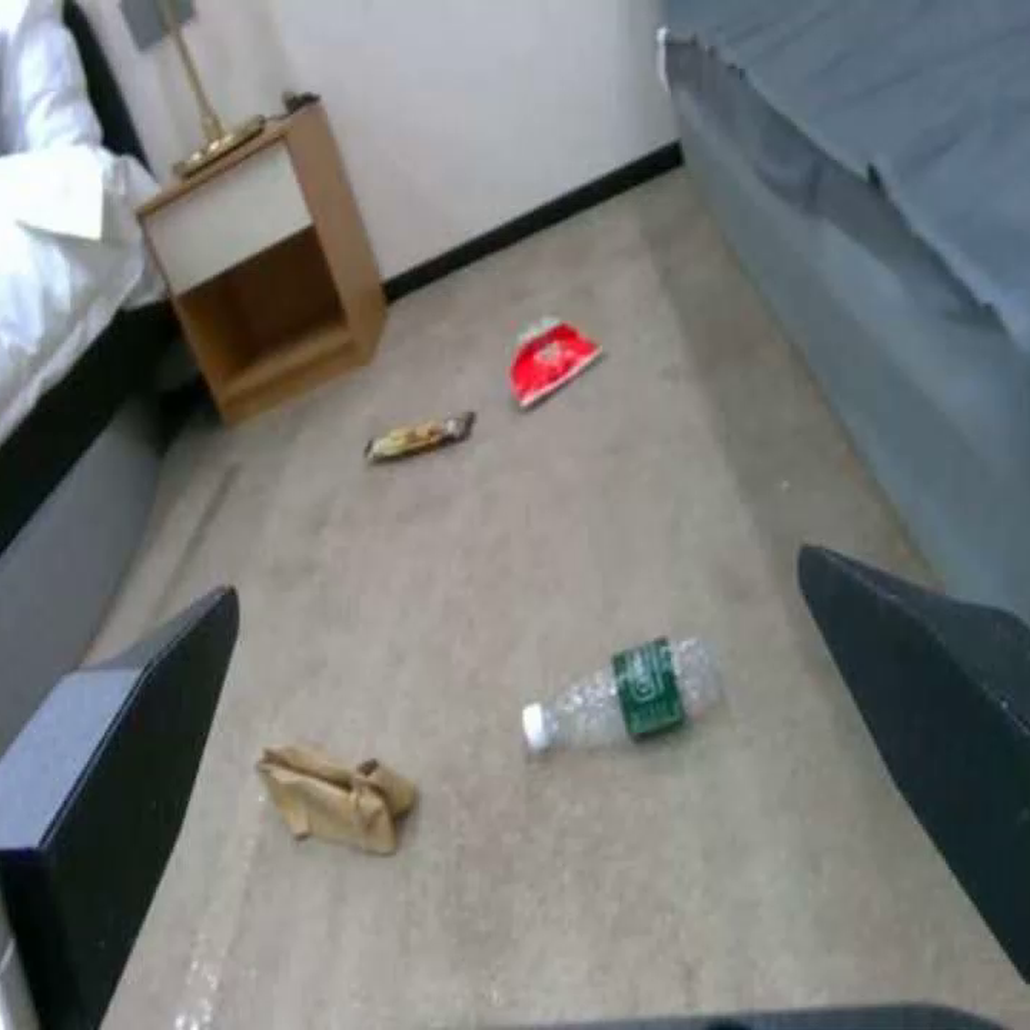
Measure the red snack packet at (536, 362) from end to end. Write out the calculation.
Physical span ≈ 13.8 cm
Edge pixels: (510, 380), (579, 334)
Span in the image = √((579 − 510)² + (380 − 334)²) = 83 px
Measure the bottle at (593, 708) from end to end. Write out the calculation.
Physical span ≈ 18.9 cm
Edge pixels: (523, 734), (713, 666)
Span in the image = √((713 − 523)² + (734 − 666)²) = 202 px
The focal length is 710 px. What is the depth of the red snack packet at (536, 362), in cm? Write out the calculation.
Depth = focal length × physical span ÷ span in the image = 710 × 13.8 ÷ 83 = 118.0 cm
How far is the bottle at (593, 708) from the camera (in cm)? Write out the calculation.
Depth = focal length × physical span ÷ span in the image = 710 × 18.9 ÷ 202 = 66.4 cm
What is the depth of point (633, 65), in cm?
168.4
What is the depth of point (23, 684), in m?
1.117
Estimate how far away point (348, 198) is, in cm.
179.0
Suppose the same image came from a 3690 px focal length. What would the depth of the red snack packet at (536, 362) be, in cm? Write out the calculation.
Depth = focal length × physical span ÷ span in the image = 3690 × 13.8 ÷ 83 = 613.5 cm
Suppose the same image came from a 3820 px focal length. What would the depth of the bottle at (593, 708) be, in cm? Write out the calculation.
Depth = focal length × physical span ÷ span in the image = 3820 × 18.9 ÷ 202 = 357.4 cm
